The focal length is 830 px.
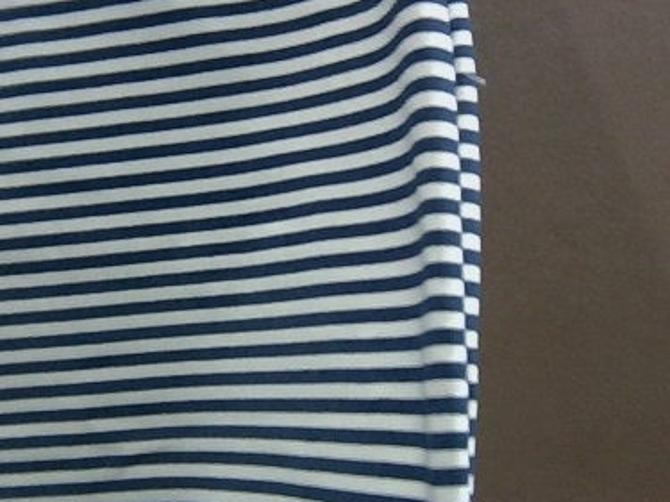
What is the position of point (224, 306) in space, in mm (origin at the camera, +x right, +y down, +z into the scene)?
(-26, 13, 194)

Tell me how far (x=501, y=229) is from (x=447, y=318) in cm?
3.0

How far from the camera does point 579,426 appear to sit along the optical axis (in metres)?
0.191

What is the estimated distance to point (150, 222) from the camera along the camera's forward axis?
19.8 centimetres

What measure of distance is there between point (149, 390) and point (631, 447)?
0.372ft

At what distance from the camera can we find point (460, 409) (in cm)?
17.0

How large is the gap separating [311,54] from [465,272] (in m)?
0.062

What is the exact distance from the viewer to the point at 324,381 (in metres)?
0.184

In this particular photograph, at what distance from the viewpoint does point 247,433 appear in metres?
0.188

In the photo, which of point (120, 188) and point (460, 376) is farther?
point (120, 188)

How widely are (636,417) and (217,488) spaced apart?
0.322 feet

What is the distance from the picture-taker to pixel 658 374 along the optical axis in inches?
7.40

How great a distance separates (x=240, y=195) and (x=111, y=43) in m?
0.049

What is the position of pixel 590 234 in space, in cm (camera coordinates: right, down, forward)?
(6.0, -0.4, 19.0)

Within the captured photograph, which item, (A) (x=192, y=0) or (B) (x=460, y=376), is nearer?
(B) (x=460, y=376)

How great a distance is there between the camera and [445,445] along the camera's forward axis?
0.169 metres

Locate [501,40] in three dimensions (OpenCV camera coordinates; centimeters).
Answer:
(3.9, -5.0, 19.2)

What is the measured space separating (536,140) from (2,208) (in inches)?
5.07

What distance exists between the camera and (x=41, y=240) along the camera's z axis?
20.2 centimetres

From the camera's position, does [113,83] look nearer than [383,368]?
No

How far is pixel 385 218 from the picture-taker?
0.610 feet
